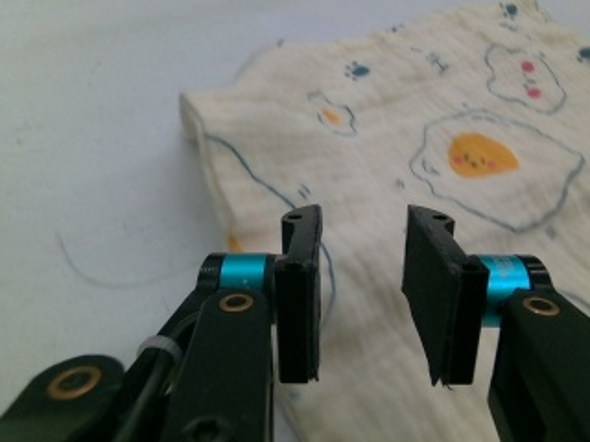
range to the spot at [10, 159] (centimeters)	17.8
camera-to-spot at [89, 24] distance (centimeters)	24.0
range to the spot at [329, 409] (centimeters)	12.4
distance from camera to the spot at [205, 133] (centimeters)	17.2
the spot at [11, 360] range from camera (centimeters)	13.1
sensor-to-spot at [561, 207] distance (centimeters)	17.7
